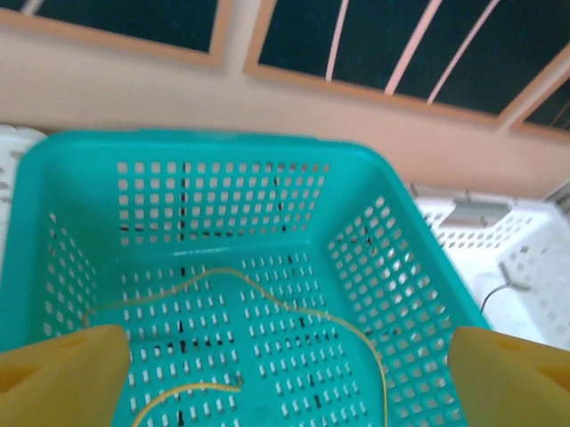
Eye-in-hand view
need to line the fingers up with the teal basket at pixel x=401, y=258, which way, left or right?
Right
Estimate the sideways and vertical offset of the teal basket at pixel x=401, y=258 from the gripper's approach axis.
0.088 metres right; 0.077 metres down
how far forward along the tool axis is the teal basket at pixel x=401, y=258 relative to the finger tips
Approximately 0.159 metres
